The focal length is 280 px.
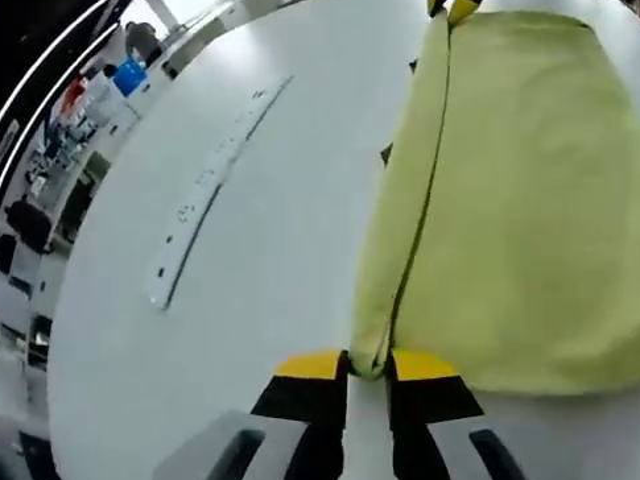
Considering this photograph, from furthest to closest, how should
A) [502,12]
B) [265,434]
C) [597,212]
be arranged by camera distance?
[502,12] → [597,212] → [265,434]

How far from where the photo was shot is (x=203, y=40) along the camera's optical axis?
2142 mm

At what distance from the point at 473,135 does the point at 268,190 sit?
153mm

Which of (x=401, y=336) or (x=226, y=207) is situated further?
(x=226, y=207)

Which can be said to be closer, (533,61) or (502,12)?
(533,61)

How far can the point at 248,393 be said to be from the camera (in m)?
0.148

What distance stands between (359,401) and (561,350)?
0.326 ft

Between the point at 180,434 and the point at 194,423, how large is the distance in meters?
0.025

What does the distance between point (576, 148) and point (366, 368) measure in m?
0.179

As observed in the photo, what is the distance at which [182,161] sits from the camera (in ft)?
1.056

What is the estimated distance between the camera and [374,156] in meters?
0.182

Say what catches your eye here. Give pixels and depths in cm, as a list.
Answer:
- wide white table (272, 222): 19.7 cm
- long pale strip (213, 182): 25.8 cm
- yellow garment (549, 195): 11.2 cm

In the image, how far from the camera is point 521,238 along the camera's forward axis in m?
0.112

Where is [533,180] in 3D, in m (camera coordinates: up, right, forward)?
(0.033, 0.117, 0.120)

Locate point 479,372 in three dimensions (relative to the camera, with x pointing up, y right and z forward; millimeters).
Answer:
(-60, 68, 98)

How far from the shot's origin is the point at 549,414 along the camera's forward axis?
74 mm

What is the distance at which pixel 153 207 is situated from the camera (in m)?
0.307

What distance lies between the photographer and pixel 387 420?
0.110 m
